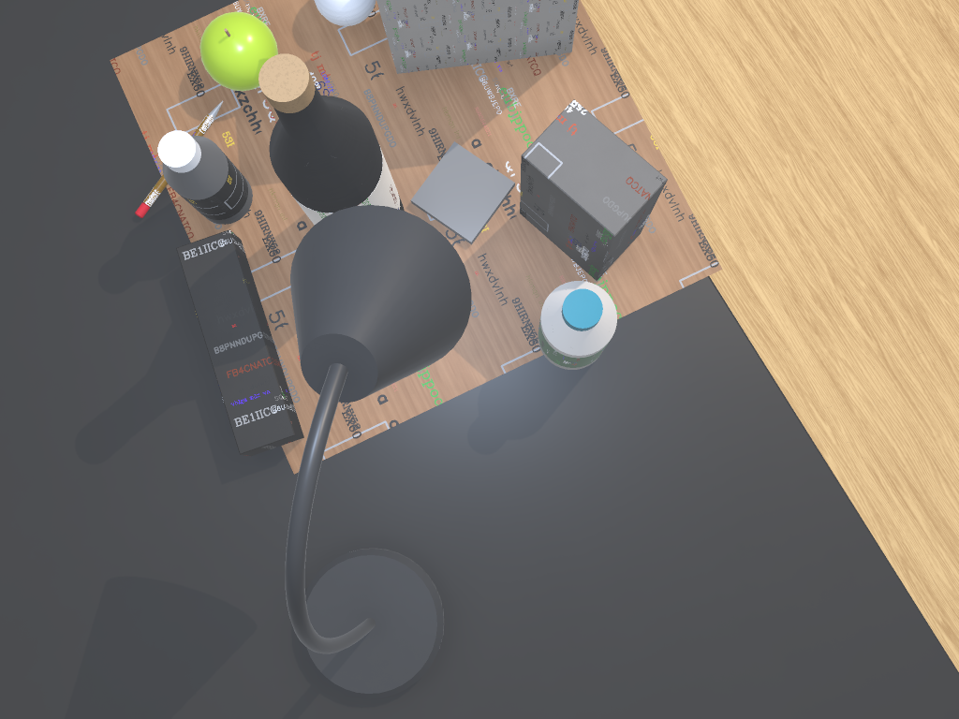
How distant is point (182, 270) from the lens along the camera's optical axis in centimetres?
86.1

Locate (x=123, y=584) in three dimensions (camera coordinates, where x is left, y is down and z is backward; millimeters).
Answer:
(308, 195, -826)

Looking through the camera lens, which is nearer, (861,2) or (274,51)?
(274,51)

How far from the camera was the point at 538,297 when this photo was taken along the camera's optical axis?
33.32 inches

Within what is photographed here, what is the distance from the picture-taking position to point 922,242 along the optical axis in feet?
5.282

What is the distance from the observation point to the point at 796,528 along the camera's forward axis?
81.2cm

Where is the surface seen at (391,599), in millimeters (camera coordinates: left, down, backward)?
(73, 201, -799)

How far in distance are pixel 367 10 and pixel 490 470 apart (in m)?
0.423

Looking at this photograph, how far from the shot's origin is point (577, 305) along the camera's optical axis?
0.711m

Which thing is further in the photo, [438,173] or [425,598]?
[438,173]

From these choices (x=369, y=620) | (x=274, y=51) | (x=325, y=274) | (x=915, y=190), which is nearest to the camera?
(x=325, y=274)

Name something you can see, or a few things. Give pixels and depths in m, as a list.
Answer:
- box [240,344]: 0.813 m

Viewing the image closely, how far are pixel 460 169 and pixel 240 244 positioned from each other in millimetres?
207

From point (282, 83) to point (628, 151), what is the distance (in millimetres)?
266

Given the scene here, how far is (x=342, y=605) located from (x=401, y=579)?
0.054 metres

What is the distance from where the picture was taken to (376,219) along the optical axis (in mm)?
526

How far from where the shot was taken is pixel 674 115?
165.4cm

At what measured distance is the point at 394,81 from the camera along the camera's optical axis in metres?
0.878
